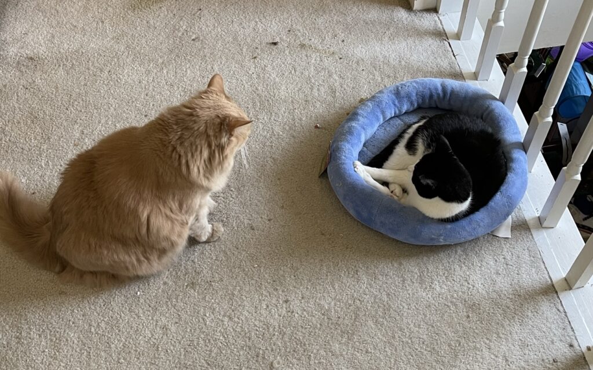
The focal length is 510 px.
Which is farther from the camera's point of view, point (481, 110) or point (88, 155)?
point (481, 110)

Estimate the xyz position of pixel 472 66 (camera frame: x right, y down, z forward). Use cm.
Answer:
(66, -44, 191)

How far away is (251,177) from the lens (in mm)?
1657

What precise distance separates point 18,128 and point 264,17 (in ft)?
3.33

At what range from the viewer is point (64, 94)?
186 centimetres

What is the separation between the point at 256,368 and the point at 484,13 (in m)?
1.74

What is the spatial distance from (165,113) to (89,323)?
2.05 ft

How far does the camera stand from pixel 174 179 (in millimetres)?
1224

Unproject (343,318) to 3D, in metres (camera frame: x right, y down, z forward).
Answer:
(0.13, 0.36, 1.38)

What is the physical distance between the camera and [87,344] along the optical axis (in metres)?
1.36

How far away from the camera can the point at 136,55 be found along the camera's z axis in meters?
1.97

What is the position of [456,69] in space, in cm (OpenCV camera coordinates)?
(59, -43, 190)

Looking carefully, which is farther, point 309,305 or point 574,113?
point 574,113

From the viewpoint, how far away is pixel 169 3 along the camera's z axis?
214cm

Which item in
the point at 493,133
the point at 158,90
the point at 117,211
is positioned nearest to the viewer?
the point at 117,211

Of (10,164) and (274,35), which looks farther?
(274,35)

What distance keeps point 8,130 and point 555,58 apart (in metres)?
2.17

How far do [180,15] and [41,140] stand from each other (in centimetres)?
76

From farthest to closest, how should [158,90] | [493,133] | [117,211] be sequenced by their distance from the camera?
[158,90], [493,133], [117,211]

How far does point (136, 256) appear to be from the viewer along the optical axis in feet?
4.34

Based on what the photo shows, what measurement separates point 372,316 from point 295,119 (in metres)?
0.74

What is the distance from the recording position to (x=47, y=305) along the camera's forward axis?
142 centimetres

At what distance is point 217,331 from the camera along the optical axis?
1376 mm
